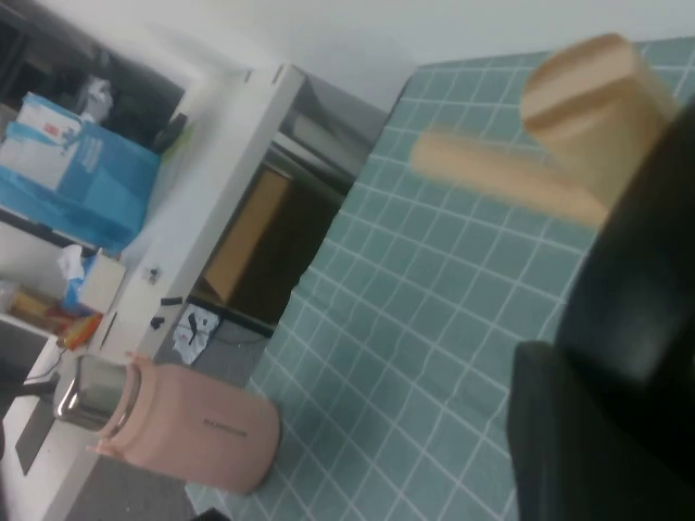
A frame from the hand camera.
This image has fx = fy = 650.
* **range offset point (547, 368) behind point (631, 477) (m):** 0.03
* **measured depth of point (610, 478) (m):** 0.07
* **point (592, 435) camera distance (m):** 0.08
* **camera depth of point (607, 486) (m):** 0.07
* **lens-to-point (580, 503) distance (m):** 0.07
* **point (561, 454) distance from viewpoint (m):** 0.08
